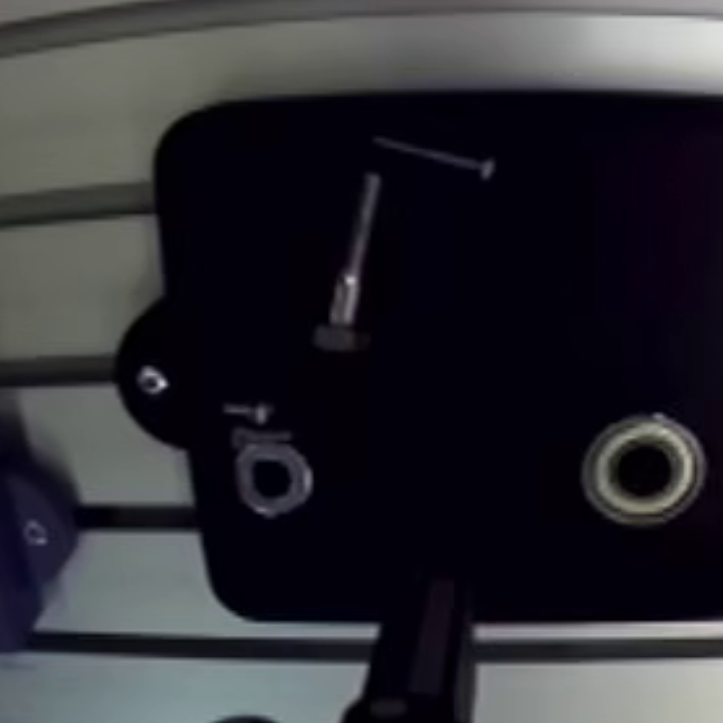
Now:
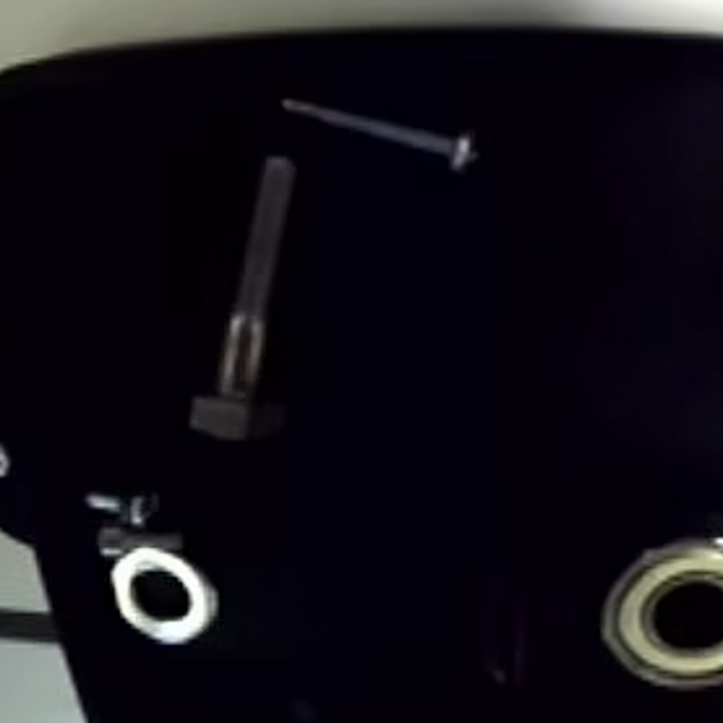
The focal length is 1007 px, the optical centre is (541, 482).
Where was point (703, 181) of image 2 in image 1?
[638, 185]
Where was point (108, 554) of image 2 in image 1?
[236, 448]
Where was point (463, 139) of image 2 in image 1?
[489, 161]
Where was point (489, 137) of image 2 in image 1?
[504, 160]
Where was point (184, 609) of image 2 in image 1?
[286, 488]
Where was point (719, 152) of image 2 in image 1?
[647, 166]
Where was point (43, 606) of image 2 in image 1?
[172, 500]
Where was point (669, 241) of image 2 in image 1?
[618, 223]
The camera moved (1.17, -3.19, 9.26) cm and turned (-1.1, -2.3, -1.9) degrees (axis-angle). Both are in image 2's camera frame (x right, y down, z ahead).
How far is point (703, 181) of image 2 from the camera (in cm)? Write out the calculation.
In image 1: (638, 185)
Lens distortion: too large to triangulate
Estimated depth ≈ 15.5 cm
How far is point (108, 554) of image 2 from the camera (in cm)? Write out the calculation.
In image 1: (236, 448)
Lens distortion: too large to triangulate
Estimated depth ≈ 18.8 cm
